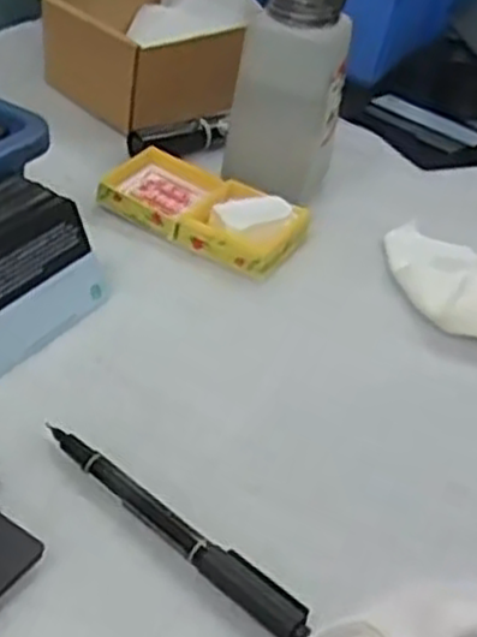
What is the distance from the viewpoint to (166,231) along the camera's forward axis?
49.5 cm

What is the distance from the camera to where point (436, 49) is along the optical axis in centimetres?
66.2

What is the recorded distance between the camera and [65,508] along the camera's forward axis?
354 millimetres

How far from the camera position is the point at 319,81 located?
0.500m

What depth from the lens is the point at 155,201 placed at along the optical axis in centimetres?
52.3

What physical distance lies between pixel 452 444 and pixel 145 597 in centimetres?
16.1

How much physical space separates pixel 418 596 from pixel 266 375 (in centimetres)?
12.3

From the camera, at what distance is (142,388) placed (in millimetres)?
414

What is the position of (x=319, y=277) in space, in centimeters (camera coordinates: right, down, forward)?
(4.2, -2.2, 48.8)

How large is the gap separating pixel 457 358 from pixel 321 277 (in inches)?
3.24

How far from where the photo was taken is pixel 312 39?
0.483 m

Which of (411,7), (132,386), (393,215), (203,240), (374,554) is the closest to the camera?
(374,554)

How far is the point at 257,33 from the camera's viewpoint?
0.484 metres

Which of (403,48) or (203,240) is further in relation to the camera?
(403,48)

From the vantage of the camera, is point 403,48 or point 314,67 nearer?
point 314,67

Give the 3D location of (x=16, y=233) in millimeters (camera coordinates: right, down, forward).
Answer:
(-100, -38, 407)

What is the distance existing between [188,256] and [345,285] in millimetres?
85

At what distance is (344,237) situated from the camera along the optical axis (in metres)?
0.525

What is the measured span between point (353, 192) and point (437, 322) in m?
0.134

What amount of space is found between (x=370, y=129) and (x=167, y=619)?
1.324 feet

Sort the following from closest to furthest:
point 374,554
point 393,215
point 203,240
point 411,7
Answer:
point 374,554 → point 203,240 → point 393,215 → point 411,7

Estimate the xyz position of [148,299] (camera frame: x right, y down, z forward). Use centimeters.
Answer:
(-4.6, -0.9, 46.1)

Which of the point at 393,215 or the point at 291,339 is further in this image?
the point at 393,215
